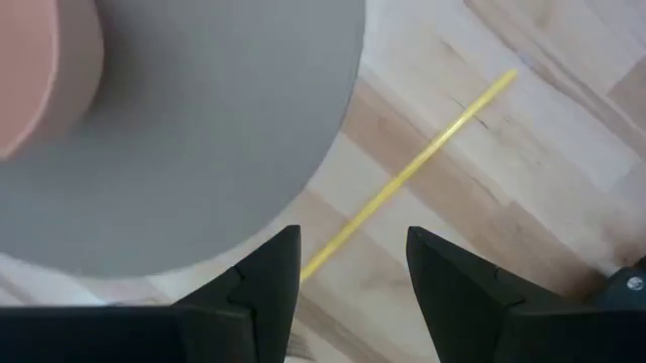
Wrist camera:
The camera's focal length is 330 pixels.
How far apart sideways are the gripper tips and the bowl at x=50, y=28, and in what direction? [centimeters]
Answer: 12.9 cm left
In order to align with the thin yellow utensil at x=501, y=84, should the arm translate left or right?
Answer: Right
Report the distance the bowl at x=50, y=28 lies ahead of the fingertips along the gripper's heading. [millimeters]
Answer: ~60 mm
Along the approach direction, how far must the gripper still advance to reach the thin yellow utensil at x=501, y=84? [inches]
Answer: ~4.8 in
